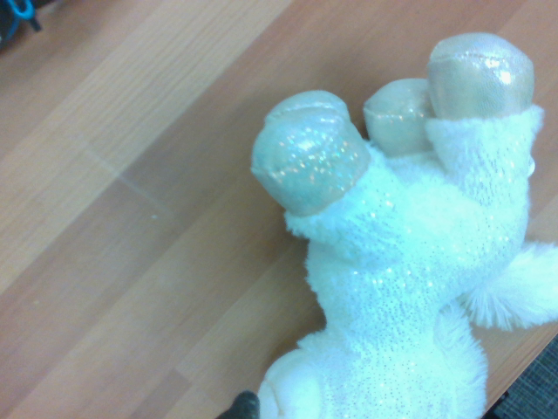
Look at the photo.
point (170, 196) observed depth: 0.329 metres
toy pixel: (410, 289)
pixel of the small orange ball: small orange ball not found
